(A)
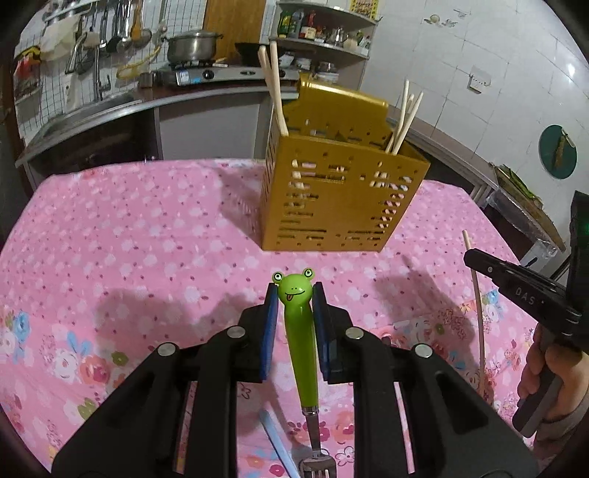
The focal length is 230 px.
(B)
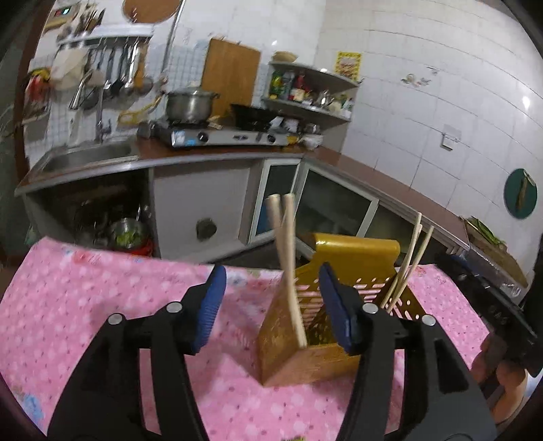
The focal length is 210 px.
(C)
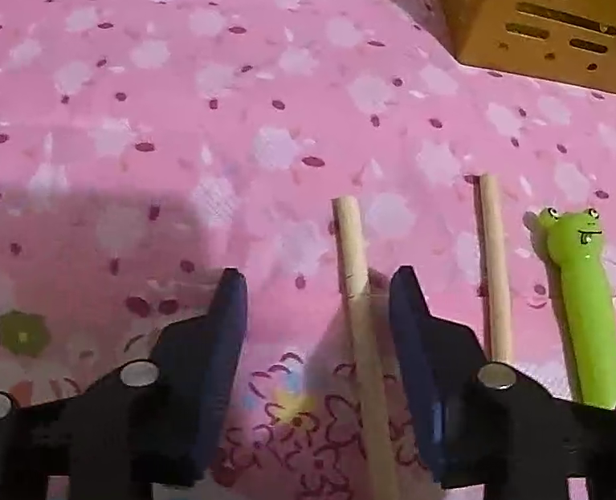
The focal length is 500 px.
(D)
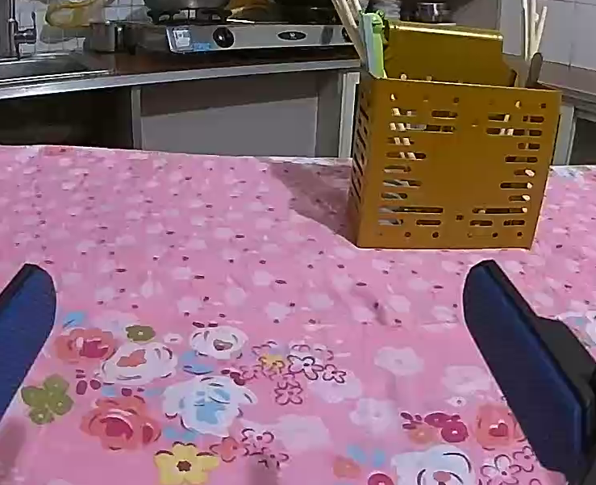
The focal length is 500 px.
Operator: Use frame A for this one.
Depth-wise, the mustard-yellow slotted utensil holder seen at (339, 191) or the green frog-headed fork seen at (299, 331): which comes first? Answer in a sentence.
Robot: The green frog-headed fork is nearer.
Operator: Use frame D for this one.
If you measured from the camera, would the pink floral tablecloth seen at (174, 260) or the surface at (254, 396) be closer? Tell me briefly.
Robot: the surface at (254, 396)
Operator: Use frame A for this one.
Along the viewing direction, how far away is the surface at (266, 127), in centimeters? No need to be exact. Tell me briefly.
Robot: 113 cm.
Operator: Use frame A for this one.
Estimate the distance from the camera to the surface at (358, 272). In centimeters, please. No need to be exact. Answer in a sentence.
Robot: It's 24 cm away.
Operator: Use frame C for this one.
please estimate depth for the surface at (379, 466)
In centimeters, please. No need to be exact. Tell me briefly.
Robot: 11 cm.
